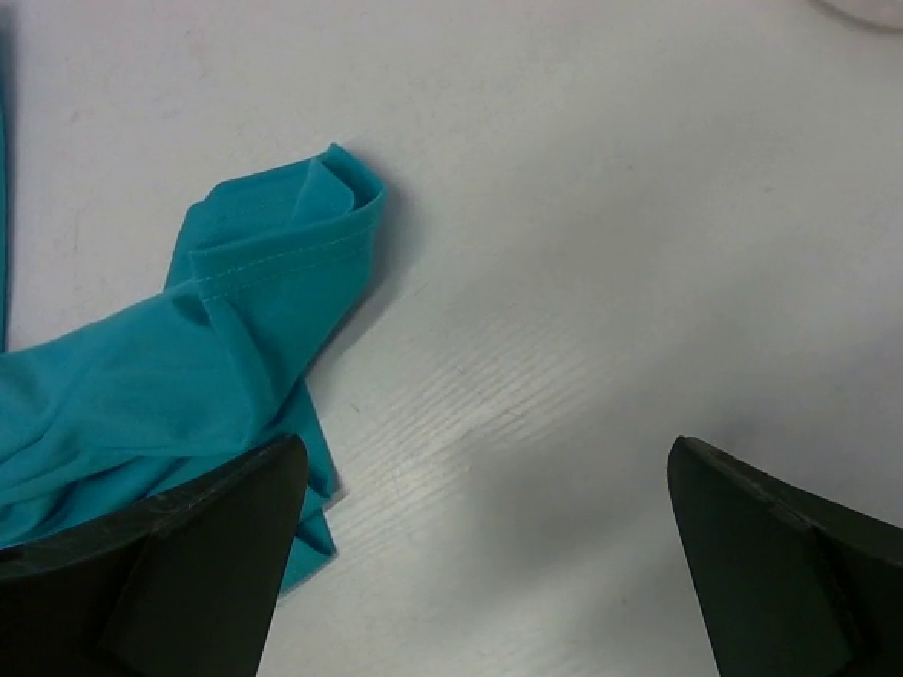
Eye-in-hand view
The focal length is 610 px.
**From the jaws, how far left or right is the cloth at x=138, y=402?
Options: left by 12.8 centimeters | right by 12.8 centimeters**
left by 12.8 centimeters

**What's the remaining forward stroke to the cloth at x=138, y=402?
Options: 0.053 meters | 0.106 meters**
0.053 meters

